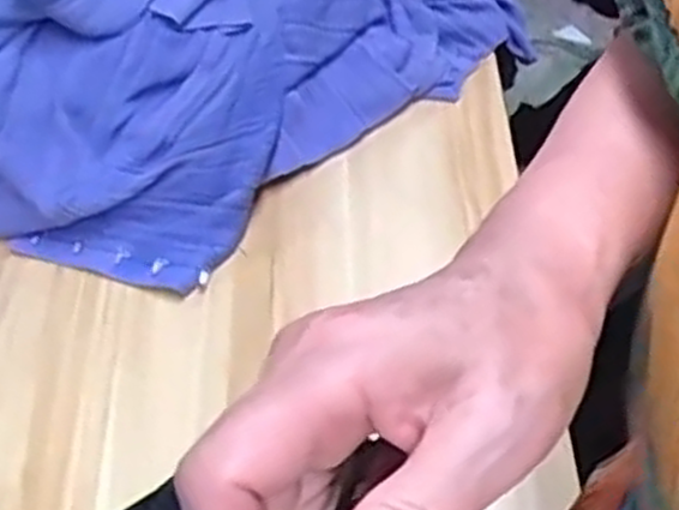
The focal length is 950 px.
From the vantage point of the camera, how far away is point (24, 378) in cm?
66.9

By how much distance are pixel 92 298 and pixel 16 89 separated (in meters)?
0.171

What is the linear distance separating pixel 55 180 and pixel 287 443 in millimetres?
583

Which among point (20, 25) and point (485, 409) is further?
point (20, 25)

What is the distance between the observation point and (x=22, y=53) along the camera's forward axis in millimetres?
746

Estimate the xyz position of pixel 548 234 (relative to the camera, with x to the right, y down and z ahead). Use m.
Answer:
(0.055, -0.005, 0.253)

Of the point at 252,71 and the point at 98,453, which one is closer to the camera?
the point at 98,453

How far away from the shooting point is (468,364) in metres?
0.205

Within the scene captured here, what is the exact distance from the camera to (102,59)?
2.429ft

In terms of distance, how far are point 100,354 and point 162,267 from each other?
0.087m

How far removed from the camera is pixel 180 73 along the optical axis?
2.490ft

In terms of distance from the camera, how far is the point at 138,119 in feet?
2.460

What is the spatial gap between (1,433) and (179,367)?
0.129 meters

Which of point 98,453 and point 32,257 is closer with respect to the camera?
point 98,453

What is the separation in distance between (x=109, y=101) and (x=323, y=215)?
0.189 metres

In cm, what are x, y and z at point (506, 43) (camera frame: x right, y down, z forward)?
(15.3, -19.3, 88.9)

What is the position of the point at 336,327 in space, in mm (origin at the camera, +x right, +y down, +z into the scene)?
(-1, 16, 208)

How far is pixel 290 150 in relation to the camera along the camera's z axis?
2.553 feet

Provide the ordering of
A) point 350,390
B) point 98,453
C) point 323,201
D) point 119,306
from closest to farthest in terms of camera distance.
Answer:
point 350,390 → point 98,453 → point 119,306 → point 323,201

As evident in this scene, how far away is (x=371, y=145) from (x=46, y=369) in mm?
325

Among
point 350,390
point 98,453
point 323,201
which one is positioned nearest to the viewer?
point 350,390

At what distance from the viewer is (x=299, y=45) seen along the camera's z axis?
0.798 metres

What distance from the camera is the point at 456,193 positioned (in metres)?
0.787
